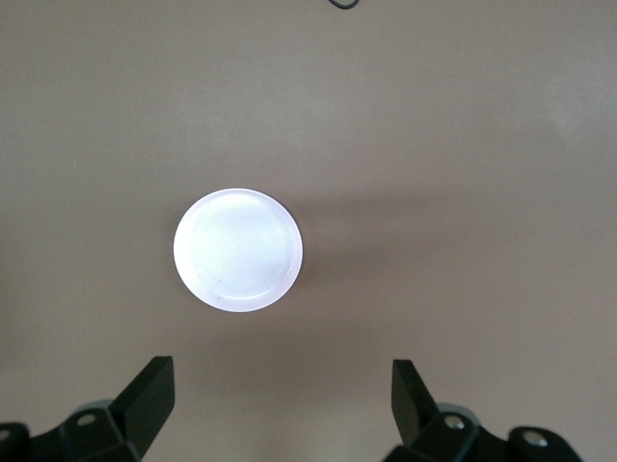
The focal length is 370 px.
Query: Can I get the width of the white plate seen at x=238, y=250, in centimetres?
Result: Probably around 18.9 centimetres.
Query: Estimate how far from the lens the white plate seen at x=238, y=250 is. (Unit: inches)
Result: Depth: 22.0 inches.
